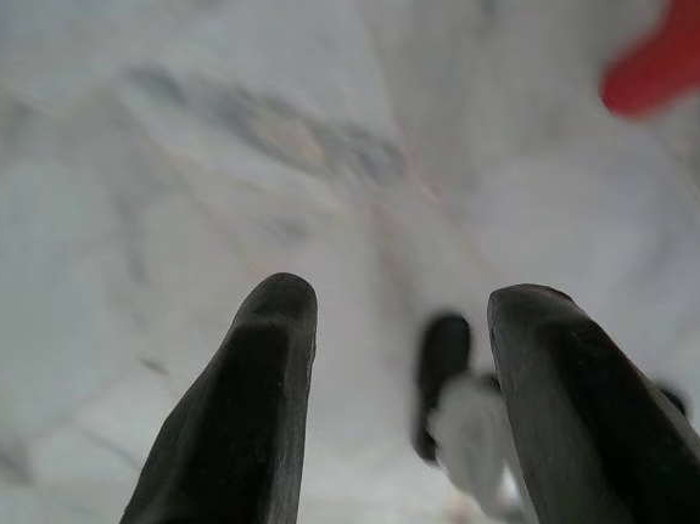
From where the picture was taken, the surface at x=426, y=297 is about 637mm away.
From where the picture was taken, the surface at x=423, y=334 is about 636mm away.
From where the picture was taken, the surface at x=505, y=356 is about 90mm away.
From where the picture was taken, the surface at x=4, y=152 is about 817mm away.
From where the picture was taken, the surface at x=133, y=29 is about 759mm away.
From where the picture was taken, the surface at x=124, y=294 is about 681mm away.
